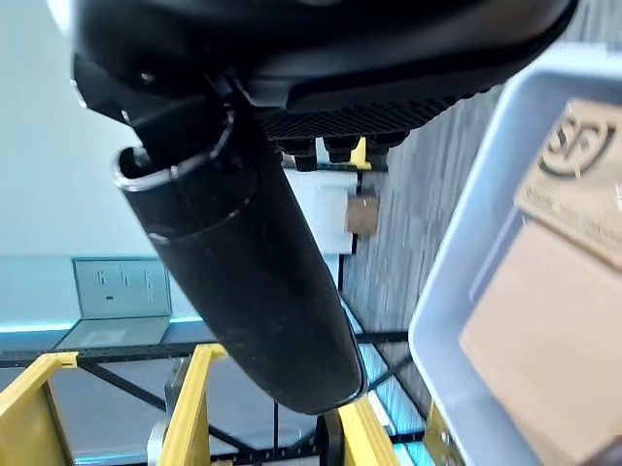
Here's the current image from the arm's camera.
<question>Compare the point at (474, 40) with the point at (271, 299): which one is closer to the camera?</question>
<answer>the point at (474, 40)</answer>
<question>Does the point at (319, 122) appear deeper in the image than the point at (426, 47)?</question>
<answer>yes</answer>
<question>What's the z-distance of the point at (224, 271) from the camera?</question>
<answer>6.3 centimetres</answer>
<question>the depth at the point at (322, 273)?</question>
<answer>7.9 centimetres</answer>
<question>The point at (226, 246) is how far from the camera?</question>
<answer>6.0 centimetres</answer>
